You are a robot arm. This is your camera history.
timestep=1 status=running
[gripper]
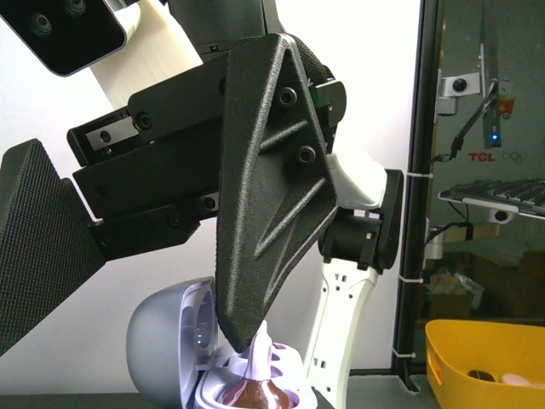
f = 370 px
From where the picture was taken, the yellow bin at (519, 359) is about 0.750 m away.
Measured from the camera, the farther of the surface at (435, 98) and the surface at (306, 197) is the surface at (435, 98).
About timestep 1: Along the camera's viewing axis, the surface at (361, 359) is 0.781 m out.
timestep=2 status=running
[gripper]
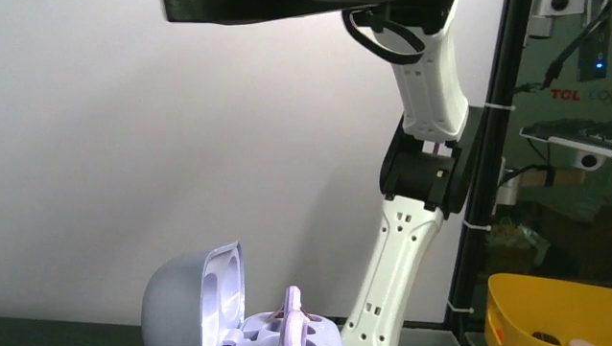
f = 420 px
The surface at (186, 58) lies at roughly 0.649 m from the camera.
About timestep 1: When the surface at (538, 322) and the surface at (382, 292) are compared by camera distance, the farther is the surface at (538, 322).
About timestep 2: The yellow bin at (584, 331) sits 0.757 m from the camera.
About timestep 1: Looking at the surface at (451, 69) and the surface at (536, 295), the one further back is the surface at (536, 295).
